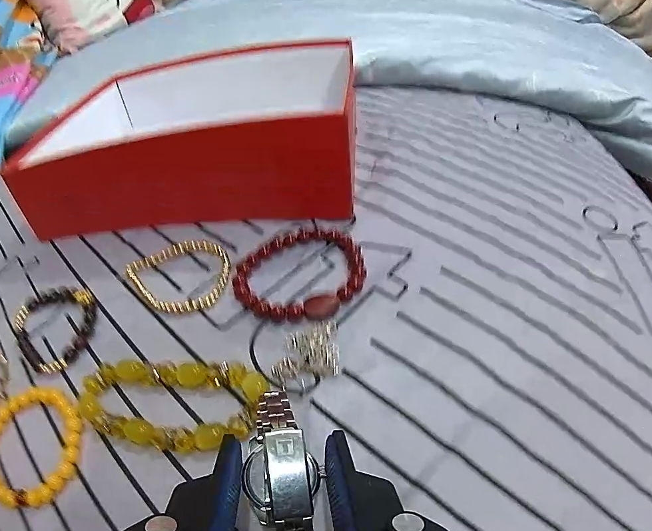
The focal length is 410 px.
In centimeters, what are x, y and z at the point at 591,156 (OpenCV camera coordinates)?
(23.5, -10.8, 30.3)

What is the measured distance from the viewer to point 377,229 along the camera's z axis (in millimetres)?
227

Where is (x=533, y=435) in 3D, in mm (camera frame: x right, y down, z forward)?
(83, 61, 136)

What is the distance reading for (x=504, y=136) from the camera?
30.9cm

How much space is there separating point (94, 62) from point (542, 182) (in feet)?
2.18

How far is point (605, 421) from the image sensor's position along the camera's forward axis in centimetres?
13.6

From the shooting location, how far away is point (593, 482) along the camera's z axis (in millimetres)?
119

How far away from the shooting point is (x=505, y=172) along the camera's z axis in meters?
0.27

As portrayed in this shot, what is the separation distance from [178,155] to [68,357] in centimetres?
12.1

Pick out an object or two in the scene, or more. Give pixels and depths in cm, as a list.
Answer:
- watch [282, 478]: 9.8 cm

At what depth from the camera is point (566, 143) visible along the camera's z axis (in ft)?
1.03

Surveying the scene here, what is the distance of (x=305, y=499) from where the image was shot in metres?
0.10

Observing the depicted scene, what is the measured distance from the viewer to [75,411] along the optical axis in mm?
153

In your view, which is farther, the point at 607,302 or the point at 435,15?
the point at 435,15

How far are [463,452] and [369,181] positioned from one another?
17.6 centimetres

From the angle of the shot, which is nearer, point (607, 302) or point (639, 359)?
point (639, 359)

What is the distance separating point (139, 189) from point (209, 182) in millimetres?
44

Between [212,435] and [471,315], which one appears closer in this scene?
[212,435]
